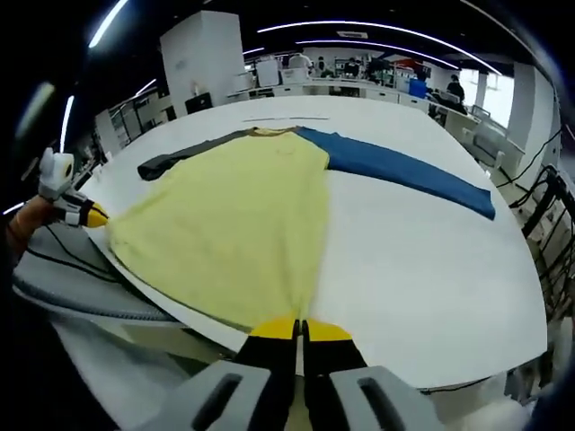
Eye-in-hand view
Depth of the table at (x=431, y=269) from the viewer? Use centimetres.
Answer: approximately 14.8 cm
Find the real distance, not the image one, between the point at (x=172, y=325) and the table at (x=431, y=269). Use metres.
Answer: approximately 0.249 m
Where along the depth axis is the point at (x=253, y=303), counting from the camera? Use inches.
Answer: approximately 5.4 in
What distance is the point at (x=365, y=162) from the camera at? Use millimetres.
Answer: approximately 279 mm
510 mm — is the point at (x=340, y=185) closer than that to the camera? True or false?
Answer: true
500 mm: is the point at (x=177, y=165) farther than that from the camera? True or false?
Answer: false
